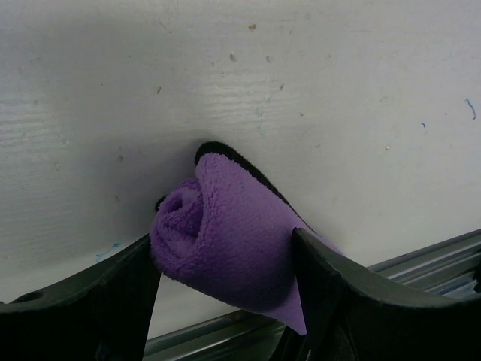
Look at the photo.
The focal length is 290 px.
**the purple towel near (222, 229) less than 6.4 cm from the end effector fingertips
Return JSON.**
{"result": true}

